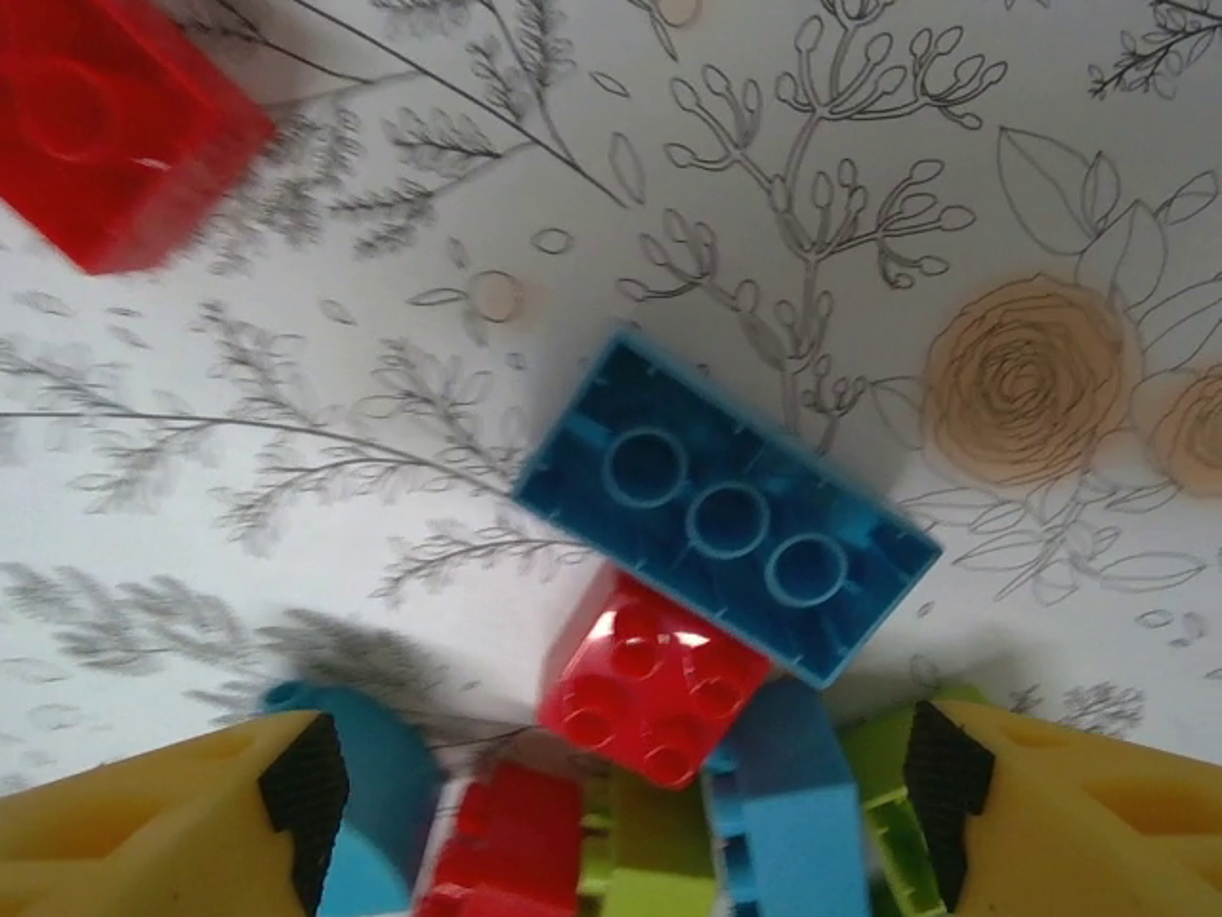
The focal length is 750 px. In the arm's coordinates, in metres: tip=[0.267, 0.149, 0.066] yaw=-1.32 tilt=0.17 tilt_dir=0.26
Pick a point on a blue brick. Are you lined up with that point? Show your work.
Blue brick: pixel (726, 526)
Going straight down, the gripper lands at: (622, 613)
Gap right in the image ≈ 0.016 m
Gap up in the image ≈ 0.015 m
Image right, in the arm's axes = (cos(yaw), sin(yaw)) = (cos(-1.32), sin(-1.32)) = (0.248, -0.969)
Image up, in the arm's axes = (-sin(yaw), cos(yaw)) = (0.969, 0.248)
Move = gap right * image right + gap up * image up = 0.016 * (0.248, -0.969) + 0.015 * (0.969, 0.248) = (0.019, -0.012) m
Target = tip + move = (0.267, 0.149) + (0.019, -0.012) = (0.286, 0.137) m
Distance to move = sqrt(0.019^2 + (-0.012)^2) = 0.022 m
Lined up (within 0.02 m)? 0.022 >= 0.02, so no
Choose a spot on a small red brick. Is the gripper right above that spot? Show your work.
Small red brick: pixel (650, 698)
Going straight down, the gripper lands at: (622, 613)
Gap right in the image ≈ 0.004 m
Gap up in the image ≈ -0.017 m
Image right, in the arm's axes = (cos(yaw), sin(yaw)) = (cos(-1.32), sin(-1.32)) = (0.248, -0.969)
Image up, in the arm's axes = (-sin(yaw), cos(yaw)) = (0.969, 0.248)
Move = gap right * image right + gap up * image up = 0.004 * (0.248, -0.969) + (-0.017) * (0.969, 0.248) = (-0.015, -0.008) m
Target = tip + move = (0.267, 0.149) + (-0.015, -0.008) = (0.252, 0.141) m
Distance to move = sqrt((-0.015)^2 + (-0.008)^2) = 0.017 m
Lined up (within 0.02 m)? 0.017 < 0.02, so yes
